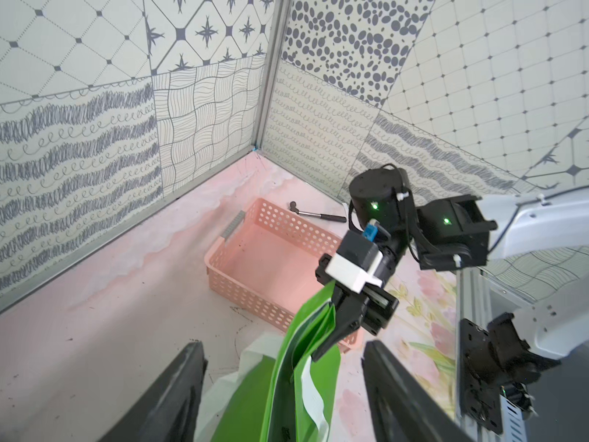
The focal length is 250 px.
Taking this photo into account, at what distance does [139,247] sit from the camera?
49.1cm

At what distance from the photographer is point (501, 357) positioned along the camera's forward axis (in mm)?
452

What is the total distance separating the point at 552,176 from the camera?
573 millimetres

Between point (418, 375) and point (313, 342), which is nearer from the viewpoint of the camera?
point (313, 342)

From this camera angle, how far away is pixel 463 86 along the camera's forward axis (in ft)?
1.82

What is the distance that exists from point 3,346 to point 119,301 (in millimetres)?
143

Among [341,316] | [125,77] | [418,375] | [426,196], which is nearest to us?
[341,316]

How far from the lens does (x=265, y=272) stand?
0.54 metres

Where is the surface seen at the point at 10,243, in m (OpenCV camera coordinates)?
(-0.432, 0.032, 0.356)

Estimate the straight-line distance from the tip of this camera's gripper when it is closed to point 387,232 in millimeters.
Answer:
252

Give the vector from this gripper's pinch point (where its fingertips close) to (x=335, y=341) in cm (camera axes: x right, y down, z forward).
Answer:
(4.9, 7.6, 18.4)

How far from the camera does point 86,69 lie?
33.2 centimetres

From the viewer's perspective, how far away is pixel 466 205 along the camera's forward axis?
1.049 ft

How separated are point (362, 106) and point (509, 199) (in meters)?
0.46

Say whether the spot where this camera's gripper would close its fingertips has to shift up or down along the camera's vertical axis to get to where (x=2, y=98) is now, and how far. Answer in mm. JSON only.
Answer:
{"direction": "up", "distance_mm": 183}

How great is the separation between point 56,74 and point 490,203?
572 mm

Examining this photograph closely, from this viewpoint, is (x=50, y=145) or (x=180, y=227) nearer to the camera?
(x=50, y=145)

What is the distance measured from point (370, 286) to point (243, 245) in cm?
34.9

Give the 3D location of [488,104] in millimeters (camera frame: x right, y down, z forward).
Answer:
(421, -237, 553)

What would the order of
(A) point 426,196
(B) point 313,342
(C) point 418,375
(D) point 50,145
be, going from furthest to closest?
(A) point 426,196
(C) point 418,375
(D) point 50,145
(B) point 313,342

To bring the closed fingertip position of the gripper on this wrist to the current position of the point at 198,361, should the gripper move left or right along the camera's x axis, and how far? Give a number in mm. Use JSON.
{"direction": "left", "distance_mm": 30}

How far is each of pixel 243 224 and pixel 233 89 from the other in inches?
13.66

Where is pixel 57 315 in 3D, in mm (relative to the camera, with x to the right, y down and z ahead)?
(-378, 140, 379)

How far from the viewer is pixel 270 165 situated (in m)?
0.80

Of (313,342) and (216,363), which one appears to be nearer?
(313,342)

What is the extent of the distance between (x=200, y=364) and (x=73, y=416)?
1.285ft

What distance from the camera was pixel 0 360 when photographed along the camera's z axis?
0.33 meters
